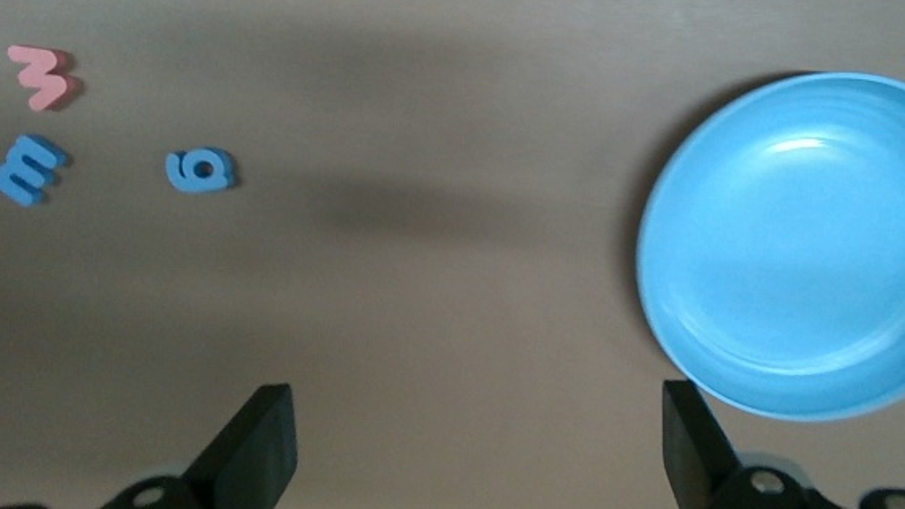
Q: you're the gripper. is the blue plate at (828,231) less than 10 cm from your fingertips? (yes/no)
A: no
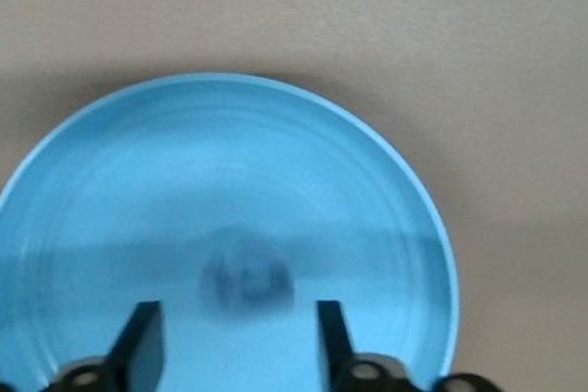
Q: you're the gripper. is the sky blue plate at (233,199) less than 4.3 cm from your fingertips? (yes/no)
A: no
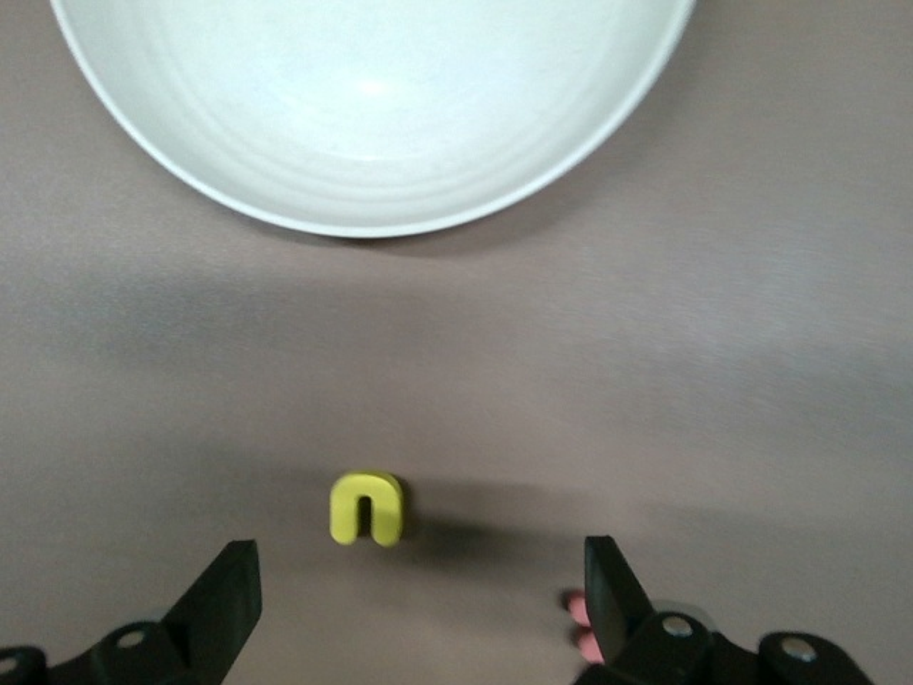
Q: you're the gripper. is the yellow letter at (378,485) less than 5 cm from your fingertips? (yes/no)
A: yes
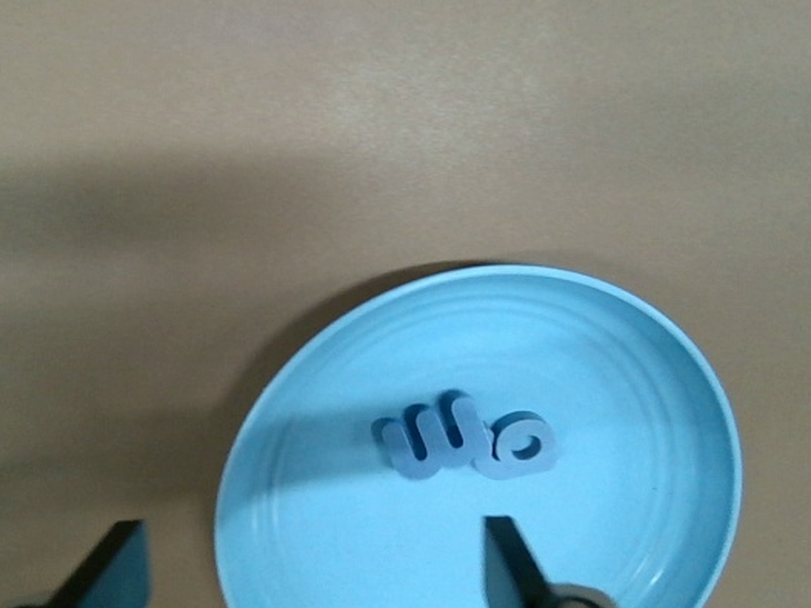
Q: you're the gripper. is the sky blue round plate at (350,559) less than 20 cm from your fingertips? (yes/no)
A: yes
